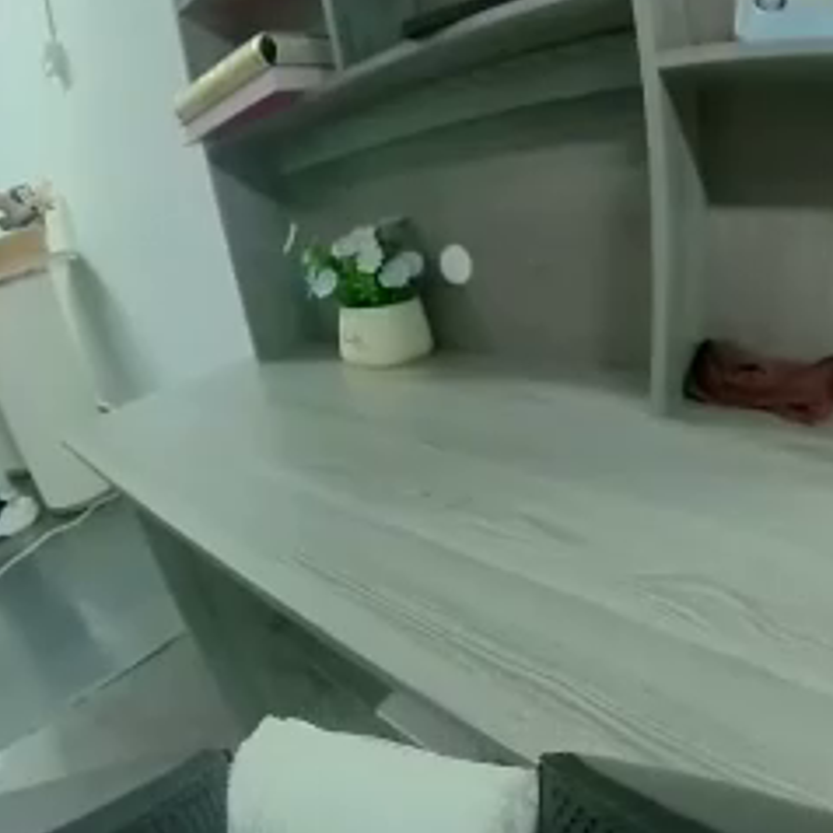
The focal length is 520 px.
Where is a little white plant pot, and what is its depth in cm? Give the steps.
Position in the image: (383, 337)
Endpoints: (342, 341), (429, 328)
Span in the image = sqrt((429 - 342)^2 + (341 - 328)^2) = 88 px
Physical span: about 10.9 cm
Depth = focal length * physical span / span in the image = 520 * 10.9 / 88 = 64.4 cm
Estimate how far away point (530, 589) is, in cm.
25.1
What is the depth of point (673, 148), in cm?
31.1
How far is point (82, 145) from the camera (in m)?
1.15
